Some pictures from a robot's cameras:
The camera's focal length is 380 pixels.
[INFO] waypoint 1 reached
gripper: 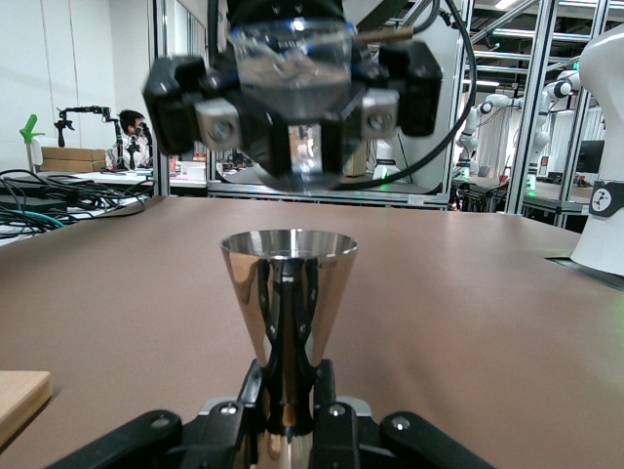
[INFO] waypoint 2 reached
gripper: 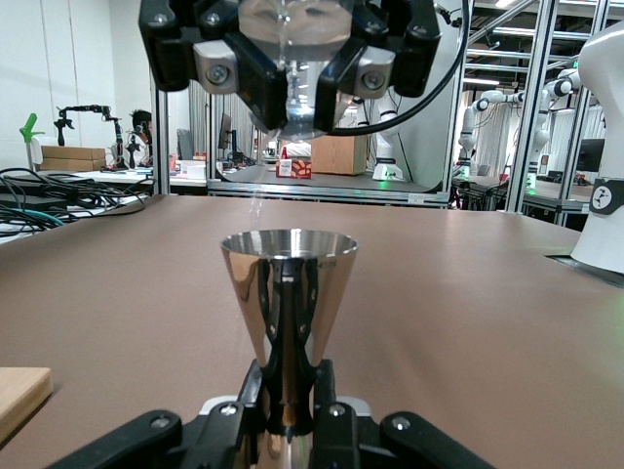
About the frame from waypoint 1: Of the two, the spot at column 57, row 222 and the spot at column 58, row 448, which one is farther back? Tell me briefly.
Probably the spot at column 57, row 222.

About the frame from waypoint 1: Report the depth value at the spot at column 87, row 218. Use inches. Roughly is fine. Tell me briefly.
32 in.

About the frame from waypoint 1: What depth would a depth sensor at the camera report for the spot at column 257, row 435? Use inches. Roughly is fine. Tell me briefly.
Its depth is about 5 in.

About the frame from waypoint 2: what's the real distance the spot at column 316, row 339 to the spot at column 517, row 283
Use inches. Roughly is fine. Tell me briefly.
I'd say 20 in.

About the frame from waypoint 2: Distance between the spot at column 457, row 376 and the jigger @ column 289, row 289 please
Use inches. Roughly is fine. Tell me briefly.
Around 10 in, point to point.

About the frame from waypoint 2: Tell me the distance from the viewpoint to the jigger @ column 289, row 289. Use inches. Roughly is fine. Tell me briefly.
I'd estimate 4 in.

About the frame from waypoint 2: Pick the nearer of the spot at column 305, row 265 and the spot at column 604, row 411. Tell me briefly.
That's the spot at column 305, row 265.

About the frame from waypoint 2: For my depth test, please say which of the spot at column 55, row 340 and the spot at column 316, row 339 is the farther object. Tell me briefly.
Farther: the spot at column 55, row 340

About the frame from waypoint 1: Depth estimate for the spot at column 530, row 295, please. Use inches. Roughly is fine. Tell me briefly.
The depth is 20 in.

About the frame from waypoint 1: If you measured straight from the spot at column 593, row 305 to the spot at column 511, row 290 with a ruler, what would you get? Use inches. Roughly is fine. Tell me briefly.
Approximately 4 in.

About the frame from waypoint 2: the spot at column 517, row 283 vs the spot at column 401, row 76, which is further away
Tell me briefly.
The spot at column 517, row 283 is more distant.

